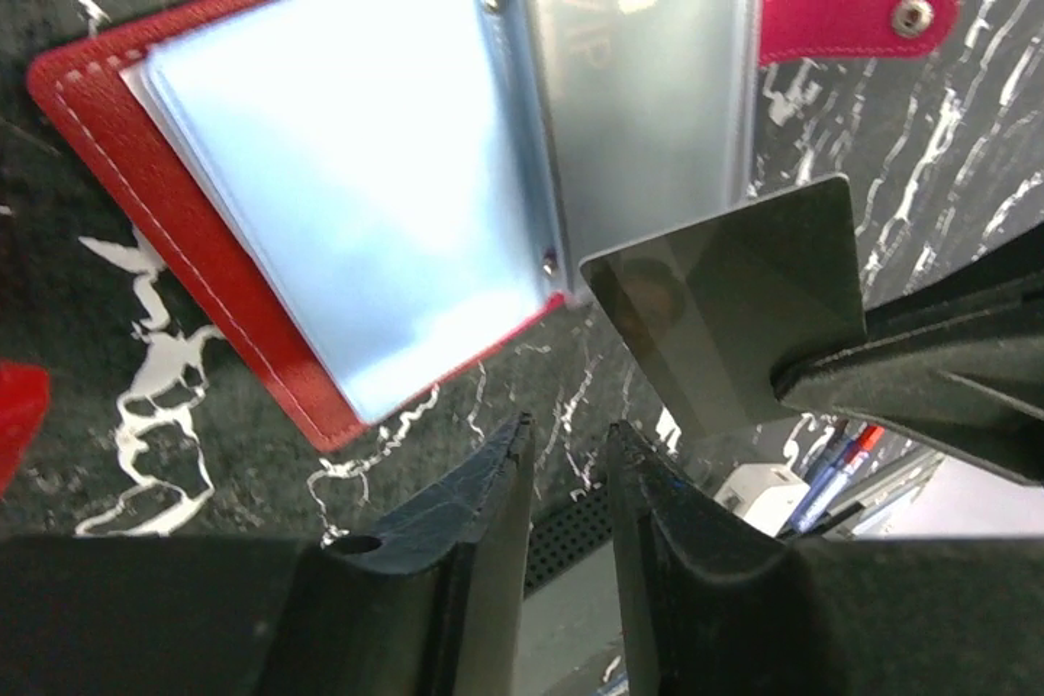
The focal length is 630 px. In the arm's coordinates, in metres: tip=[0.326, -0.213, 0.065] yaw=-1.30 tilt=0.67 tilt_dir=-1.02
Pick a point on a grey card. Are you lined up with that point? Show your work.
Grey card: at (728, 305)
Spot straight below the gripper: (480, 341)
Error right in the picture ≈ 0.037 m
Error up in the picture ≈ 0.027 m
Picture right, in the arm's axes = (cos(yaw), sin(yaw)) = (cos(-1.30), sin(-1.30)) = (0.267, -0.964)
Picture up, in the arm's axes = (-sin(yaw), cos(yaw)) = (0.964, 0.267)
Move = error right * picture right + error up * picture up = 0.037 * (0.267, -0.964) + 0.027 * (0.964, 0.267) = (0.036, -0.028) m
New position = tip + move = (0.326, -0.213) + (0.036, -0.028) = (0.362, -0.241) m
Distance to move = sqrt(0.036^2 + (-0.028)^2) = 0.046 m
Lined up (within 0.02 m)? 0.046 >= 0.02, so no
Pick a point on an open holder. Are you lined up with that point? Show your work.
Open holder: at (163, 245)
Spot straight below the gripper: (480, 341)
Error right in the picture ≈ -0.060 m
Error up in the picture ≈ 0.052 m
Picture right, in the arm's axes = (cos(yaw), sin(yaw)) = (cos(-1.30), sin(-1.30)) = (0.267, -0.964)
Picture up, in the arm's axes = (-sin(yaw), cos(yaw)) = (0.964, 0.267)
Move = error right * picture right + error up * picture up = -0.060 * (0.267, -0.964) + 0.052 * (0.964, 0.267) = (0.034, 0.072) m
New position = tip + move = (0.326, -0.213) + (0.034, 0.072) = (0.360, -0.141) m
Distance to move = sqrt(0.034^2 + 0.072^2) = 0.080 m
Lined up (within 0.02 m)? 0.080 >= 0.02, so no
